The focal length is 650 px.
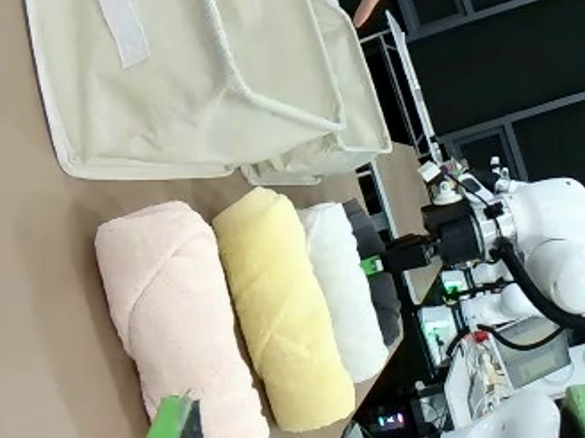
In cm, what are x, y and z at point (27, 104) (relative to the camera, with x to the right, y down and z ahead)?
(-17.4, -7.4, 39.6)

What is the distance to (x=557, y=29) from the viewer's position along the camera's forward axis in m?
3.821

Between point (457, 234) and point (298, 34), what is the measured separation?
0.358m

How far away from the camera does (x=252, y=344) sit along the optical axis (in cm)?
57.5

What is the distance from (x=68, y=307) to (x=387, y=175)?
1.885 metres

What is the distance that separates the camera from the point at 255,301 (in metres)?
0.569

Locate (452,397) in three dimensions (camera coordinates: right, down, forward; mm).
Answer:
(548, 628, 2151)

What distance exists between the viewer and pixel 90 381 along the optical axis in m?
0.375

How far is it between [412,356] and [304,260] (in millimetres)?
1517

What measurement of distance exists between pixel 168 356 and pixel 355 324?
357 mm

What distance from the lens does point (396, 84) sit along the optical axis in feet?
13.851

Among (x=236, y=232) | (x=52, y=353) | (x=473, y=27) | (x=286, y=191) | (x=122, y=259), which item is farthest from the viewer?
(x=473, y=27)

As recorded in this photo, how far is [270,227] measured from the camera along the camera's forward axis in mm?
567

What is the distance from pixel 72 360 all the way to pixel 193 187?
0.813ft

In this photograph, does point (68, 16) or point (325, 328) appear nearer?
point (68, 16)

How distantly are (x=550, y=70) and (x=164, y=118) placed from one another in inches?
157.63

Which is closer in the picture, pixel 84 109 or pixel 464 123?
pixel 84 109

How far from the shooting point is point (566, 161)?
3982 millimetres

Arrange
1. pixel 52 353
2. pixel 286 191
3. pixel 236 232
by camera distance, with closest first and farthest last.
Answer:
pixel 52 353 → pixel 236 232 → pixel 286 191

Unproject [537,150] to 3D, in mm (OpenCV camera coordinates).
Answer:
(1607, -460, 4039)

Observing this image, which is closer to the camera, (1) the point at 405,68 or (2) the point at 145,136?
(2) the point at 145,136

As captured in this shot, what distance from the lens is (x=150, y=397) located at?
413 millimetres

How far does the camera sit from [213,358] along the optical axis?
1.290 feet
